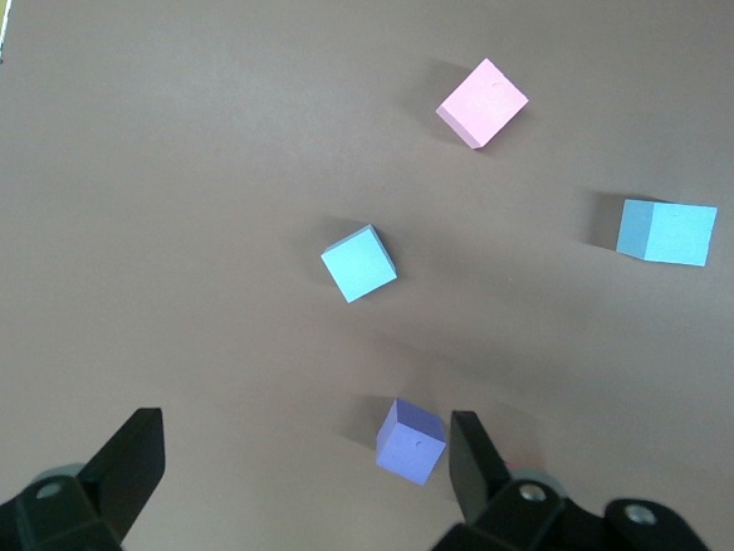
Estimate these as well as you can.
Suppose the robot is aiming for the pink block at (x=482, y=105) but is positioned above the light blue block at (x=360, y=264) by mistake. To fix this, should it move right or left? Answer in JSON.
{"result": "right"}
If a wiper moved leftward across the whole photo, which would it pass later, the light blue block at (x=360, y=264) or the pink block at (x=482, y=105)? Answer in JSON.
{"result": "the light blue block"}
